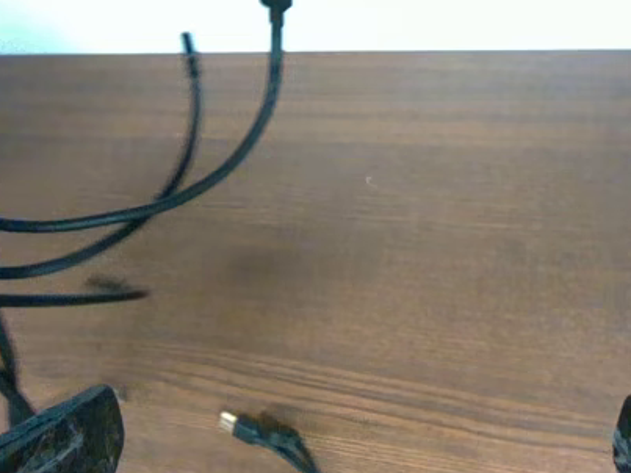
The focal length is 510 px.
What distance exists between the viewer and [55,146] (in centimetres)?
63.3

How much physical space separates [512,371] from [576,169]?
0.677 ft

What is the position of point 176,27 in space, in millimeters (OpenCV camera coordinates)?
(-170, -258, 648)

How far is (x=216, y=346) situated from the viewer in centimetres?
43.7

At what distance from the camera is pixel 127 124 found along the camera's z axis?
626 mm

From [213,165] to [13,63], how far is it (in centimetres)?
40.4

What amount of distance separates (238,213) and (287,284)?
99 millimetres

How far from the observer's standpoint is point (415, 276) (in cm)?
42.8

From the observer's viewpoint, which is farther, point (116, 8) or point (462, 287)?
point (116, 8)

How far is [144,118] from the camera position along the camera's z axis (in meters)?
0.625

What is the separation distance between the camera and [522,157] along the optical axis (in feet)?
1.538

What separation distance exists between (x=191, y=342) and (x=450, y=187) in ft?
0.884

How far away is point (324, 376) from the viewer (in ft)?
1.312

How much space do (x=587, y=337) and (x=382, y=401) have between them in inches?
6.43

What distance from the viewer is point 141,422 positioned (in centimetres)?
41.7

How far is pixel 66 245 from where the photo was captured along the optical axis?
540 millimetres

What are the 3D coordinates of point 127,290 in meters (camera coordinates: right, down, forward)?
(-0.171, 0.050, 0.491)

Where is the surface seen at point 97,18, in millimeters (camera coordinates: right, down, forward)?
(-270, -274, 669)

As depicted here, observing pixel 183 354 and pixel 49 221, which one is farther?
pixel 49 221

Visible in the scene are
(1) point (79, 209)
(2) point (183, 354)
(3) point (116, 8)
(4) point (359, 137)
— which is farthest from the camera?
(3) point (116, 8)

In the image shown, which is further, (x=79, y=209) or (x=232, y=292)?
(x=79, y=209)

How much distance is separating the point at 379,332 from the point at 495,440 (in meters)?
0.118

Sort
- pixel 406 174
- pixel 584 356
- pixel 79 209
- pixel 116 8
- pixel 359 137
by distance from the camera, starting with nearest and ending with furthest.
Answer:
pixel 584 356, pixel 406 174, pixel 359 137, pixel 79 209, pixel 116 8
